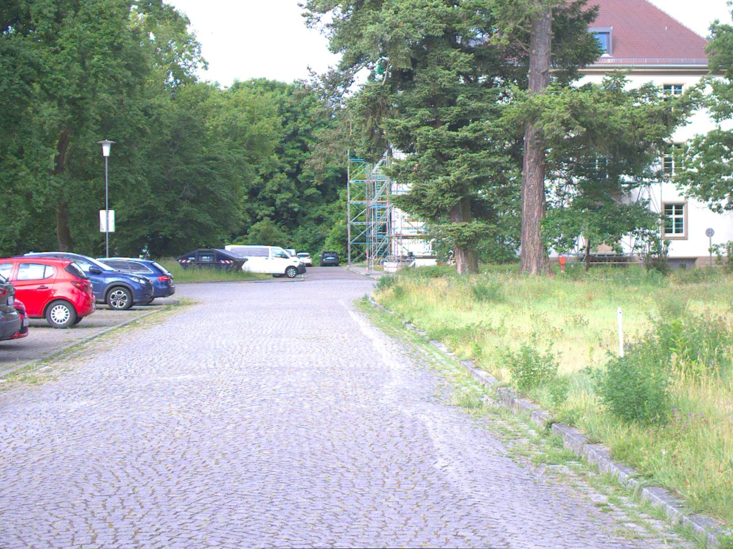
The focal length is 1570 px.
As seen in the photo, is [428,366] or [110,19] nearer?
[428,366]

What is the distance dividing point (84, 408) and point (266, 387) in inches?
93.5

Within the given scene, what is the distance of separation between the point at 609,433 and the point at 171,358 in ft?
37.5

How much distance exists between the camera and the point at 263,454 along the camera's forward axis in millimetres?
11848

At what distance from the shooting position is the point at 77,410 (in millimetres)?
16056

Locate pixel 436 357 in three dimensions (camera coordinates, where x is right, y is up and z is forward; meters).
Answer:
(1.06, -1.25, 23.75)

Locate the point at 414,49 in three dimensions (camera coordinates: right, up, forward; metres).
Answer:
(1.63, 7.56, 52.88)

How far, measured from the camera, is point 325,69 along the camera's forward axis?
60.3m

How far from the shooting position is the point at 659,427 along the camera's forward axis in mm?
11757

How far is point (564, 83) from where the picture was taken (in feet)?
189

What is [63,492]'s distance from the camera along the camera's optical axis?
10.2 m

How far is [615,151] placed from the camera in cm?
5100

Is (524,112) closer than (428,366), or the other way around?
(428,366)

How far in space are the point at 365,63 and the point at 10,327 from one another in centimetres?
3460

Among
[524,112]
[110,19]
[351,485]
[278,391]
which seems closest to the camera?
[351,485]

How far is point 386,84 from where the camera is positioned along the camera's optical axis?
55818mm

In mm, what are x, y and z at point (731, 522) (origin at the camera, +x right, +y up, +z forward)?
(1965, -1325, 8439)

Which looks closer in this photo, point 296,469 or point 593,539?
point 593,539

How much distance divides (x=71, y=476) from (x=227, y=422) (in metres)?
3.28

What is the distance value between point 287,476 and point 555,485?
1.84m

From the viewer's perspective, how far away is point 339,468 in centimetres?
1117

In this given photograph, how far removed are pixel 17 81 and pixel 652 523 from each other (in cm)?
5431

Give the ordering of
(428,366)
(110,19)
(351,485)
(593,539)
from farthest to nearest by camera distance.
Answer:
(110,19)
(428,366)
(351,485)
(593,539)
